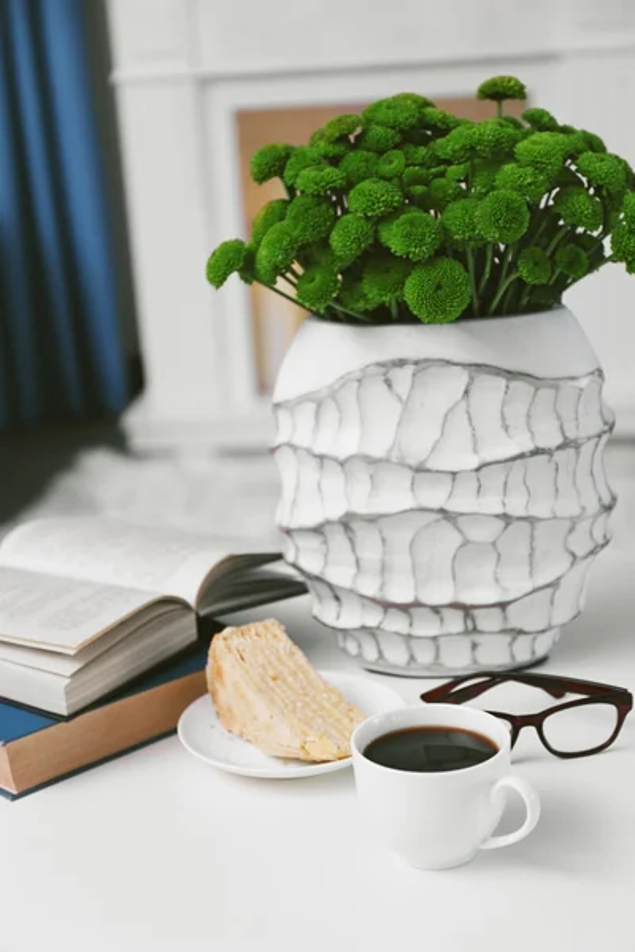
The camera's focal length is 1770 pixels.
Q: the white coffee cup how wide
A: 0.098 m
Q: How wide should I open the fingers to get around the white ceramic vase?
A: 0.212 m
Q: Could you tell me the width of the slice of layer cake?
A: 0.059 m
